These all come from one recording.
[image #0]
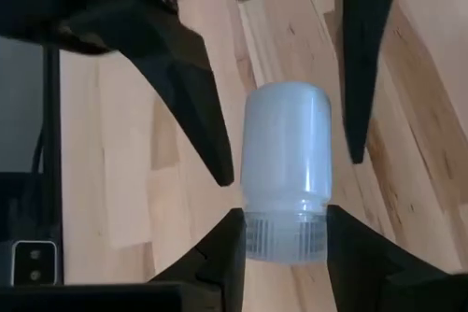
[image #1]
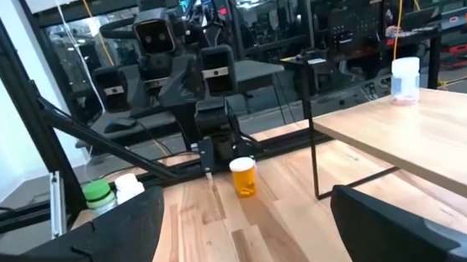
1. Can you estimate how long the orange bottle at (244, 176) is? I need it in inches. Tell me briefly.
Judging from the image, the orange bottle at (244, 176) is about 3.0 inches long.
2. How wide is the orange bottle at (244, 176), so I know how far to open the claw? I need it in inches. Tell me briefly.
The orange bottle at (244, 176) is approximately 1.7 inches in width.
